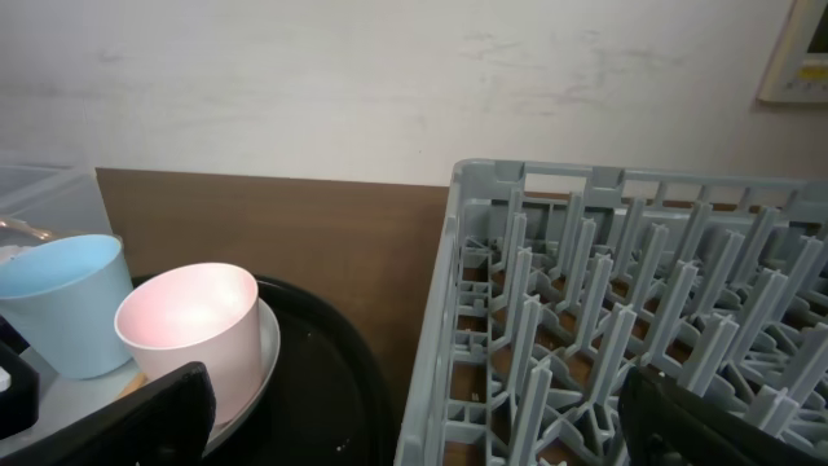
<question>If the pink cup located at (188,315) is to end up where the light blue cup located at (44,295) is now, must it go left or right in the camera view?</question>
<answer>Left.</answer>
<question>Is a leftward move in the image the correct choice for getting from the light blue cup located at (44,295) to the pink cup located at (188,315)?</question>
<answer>No.</answer>
